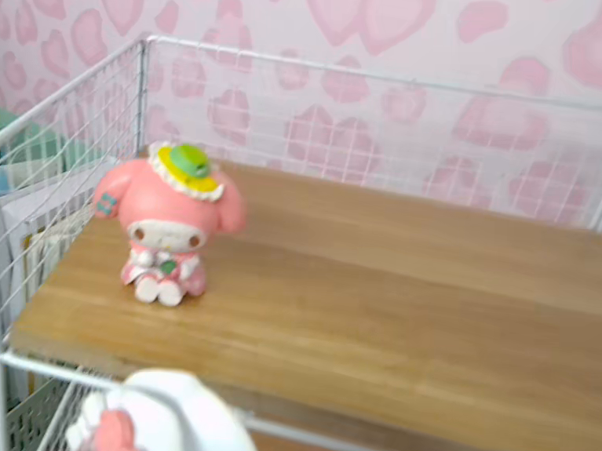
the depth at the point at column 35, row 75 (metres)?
The camera is 0.714 metres from the point at column 35, row 75.
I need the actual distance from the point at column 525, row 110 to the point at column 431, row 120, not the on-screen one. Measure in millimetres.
My estimate is 72 millimetres.
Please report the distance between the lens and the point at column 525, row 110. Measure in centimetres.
48.2 centimetres, roughly.
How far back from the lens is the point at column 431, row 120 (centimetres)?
Its depth is about 51.4 centimetres.
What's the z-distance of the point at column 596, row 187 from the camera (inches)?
It's about 19.0 inches away.
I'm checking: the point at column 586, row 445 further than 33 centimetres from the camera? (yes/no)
No.
